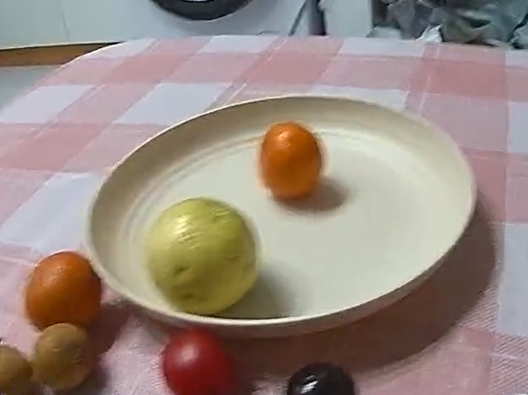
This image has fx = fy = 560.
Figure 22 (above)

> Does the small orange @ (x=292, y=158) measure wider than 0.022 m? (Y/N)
Y
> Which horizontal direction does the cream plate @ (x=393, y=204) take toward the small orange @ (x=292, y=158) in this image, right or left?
left
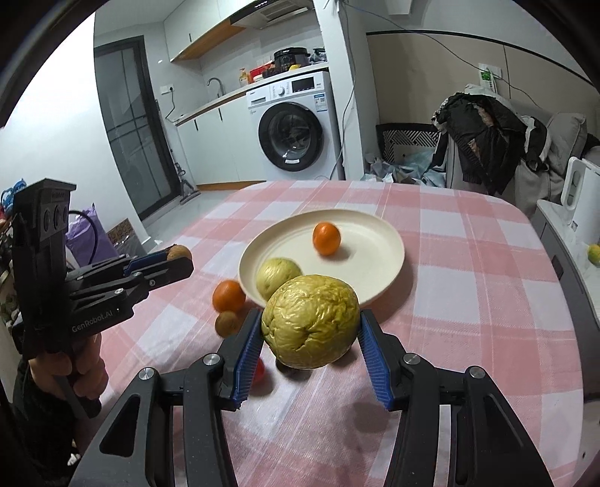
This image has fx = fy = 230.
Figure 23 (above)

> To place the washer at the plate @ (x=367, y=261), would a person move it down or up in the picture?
down
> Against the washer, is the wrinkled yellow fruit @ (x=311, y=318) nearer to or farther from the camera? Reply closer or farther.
closer
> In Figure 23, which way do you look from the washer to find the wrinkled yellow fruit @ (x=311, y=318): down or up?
down
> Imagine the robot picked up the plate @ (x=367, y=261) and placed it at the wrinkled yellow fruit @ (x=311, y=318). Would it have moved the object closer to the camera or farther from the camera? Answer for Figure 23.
closer
